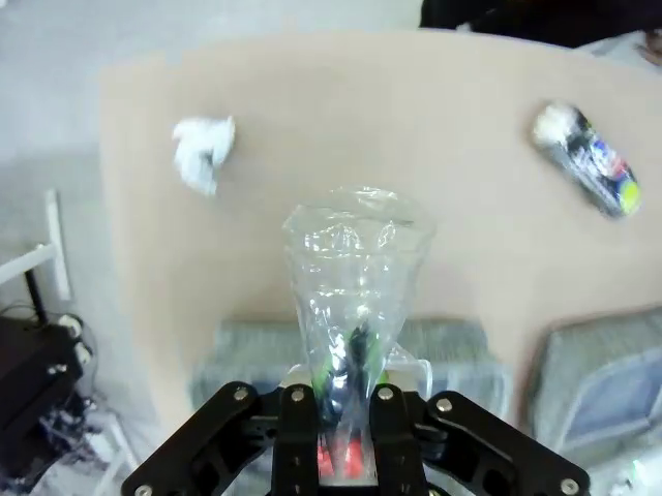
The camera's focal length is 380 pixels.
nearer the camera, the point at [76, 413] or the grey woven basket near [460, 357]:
the grey woven basket near [460, 357]
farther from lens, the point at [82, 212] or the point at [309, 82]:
the point at [82, 212]
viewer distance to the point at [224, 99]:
298 millimeters
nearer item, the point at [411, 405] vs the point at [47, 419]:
the point at [411, 405]
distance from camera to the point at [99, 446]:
1589 millimeters
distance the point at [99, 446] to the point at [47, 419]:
403 millimeters
